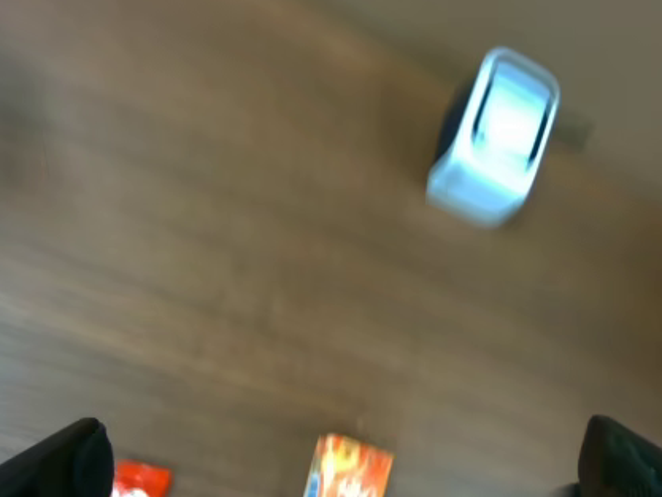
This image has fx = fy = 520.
camera depth of the orange Kleenex pack (centimeters)	36.0
jaw alignment to the orange Kleenex pack (centimeters)	0.4 right, 21.4 down
